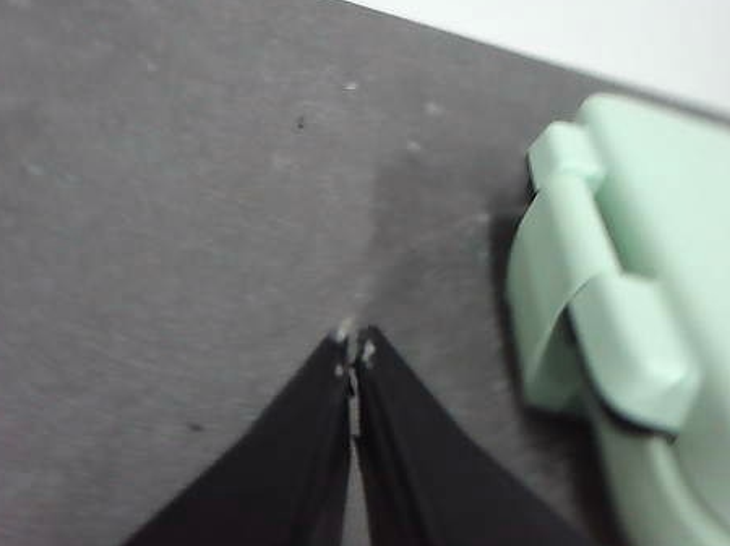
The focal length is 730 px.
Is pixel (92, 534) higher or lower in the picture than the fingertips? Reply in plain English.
In the picture, pixel (92, 534) appears lower than the fingertips.
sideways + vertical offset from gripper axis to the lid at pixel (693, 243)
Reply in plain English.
To line the gripper up with the lid at pixel (693, 243) in its own frame, it should move 12.9 cm to the right and 5.2 cm down.
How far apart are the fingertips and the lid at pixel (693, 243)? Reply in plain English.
The gap between the jaw tips and the lid at pixel (693, 243) is about 19.8 cm.
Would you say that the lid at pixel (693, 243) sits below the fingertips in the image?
No.
